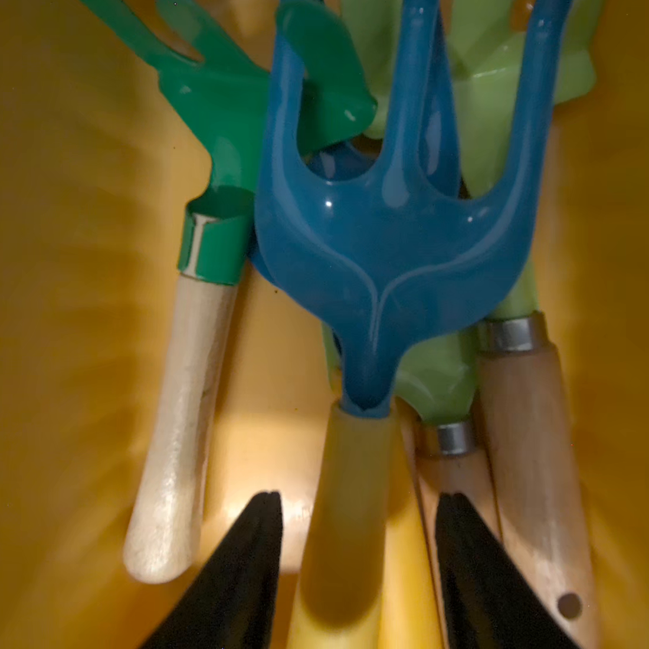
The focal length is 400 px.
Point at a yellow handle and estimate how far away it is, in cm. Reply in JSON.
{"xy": [335, 618], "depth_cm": 7.8}
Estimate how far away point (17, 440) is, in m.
0.092
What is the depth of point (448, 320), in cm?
9.3
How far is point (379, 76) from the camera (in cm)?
11.3
